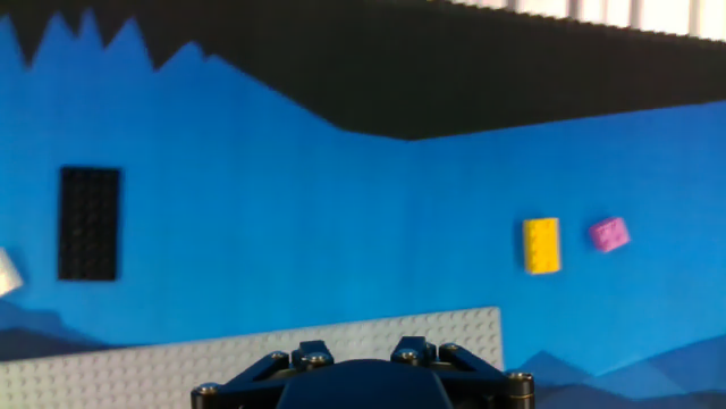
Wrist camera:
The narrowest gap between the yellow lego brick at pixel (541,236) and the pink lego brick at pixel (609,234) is 21 millimetres.
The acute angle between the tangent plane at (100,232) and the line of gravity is 88°.
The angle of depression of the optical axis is 84°.
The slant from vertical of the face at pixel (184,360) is 89°.
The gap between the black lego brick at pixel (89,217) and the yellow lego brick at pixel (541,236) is 237 millimetres.
